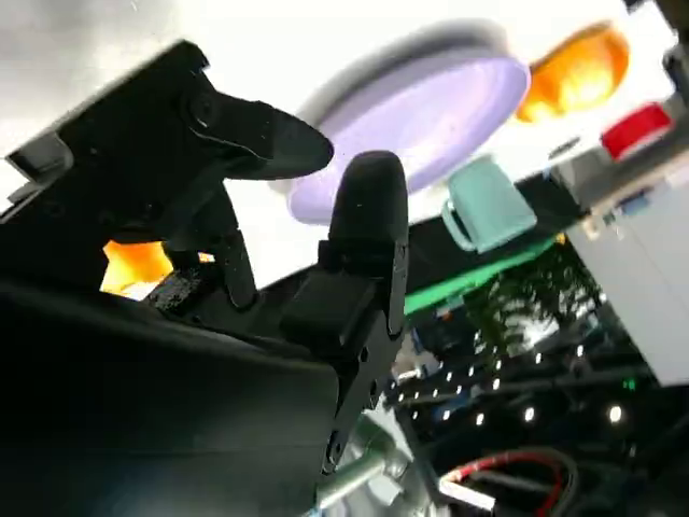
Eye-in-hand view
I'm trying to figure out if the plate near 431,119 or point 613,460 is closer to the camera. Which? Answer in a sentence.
Of point 613,460 and the plate near 431,119, the one nearer the lens is the plate near 431,119.
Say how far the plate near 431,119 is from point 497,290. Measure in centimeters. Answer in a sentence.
In the real scene, the plate near 431,119 and point 497,290 are separated by 424.4 centimeters, point to point.
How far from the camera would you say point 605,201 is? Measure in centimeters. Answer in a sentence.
The z-distance from the camera to point 605,201 is 209.6 centimeters.
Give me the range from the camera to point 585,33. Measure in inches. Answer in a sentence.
Along the camera's viewing axis, point 585,33 is 12.9 inches out.
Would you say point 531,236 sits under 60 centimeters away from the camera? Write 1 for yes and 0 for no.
0
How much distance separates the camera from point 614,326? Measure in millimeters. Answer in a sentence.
Seen from the camera, point 614,326 lies at a depth of 3856 millimeters.
